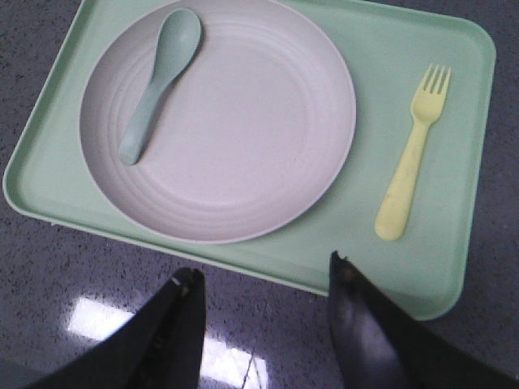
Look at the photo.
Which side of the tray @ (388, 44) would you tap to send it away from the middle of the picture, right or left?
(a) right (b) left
b
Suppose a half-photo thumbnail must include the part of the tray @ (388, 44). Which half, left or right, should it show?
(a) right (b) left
a
